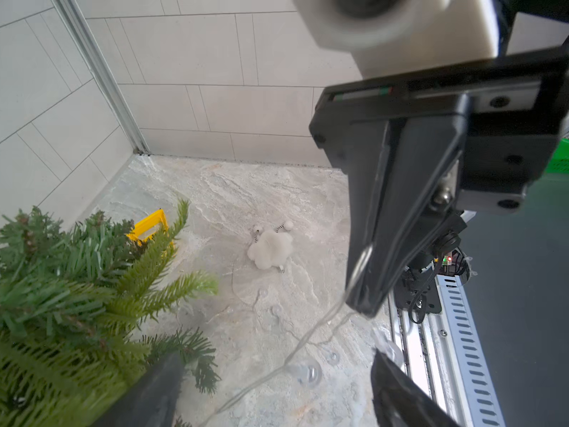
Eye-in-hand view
- the camera and the spot at (3, 178) less than 12in apart? Reply YES or NO.
- NO
- What is the distance between the camera and the spot at (302, 191), in inches? Use a full sentence.
- The spot at (302, 191) is at a depth of 24.2in.
- What is the direct line distance between the spot at (302, 191) and the fluffy white toy at pixel (272, 246), in inches? Use a full sentence.
- The fluffy white toy at pixel (272, 246) lies at a distance from the spot at (302, 191) of about 7.2in.
- What's the z-distance of the fluffy white toy at pixel (272, 246) from the camera, in inches? Use a full sentence.
- In this image, the depth of the fluffy white toy at pixel (272, 246) is roughly 19.2in.
